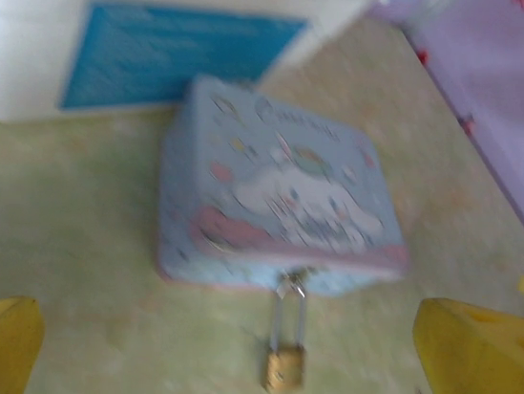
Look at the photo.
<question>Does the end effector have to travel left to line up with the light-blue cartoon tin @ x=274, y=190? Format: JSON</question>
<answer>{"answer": false}</answer>
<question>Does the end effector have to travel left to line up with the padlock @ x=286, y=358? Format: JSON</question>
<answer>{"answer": false}</answer>
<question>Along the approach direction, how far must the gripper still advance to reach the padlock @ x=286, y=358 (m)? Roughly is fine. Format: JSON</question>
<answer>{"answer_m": 0.09}</answer>
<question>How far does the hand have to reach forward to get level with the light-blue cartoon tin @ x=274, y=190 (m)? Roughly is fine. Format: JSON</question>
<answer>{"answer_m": 0.14}</answer>
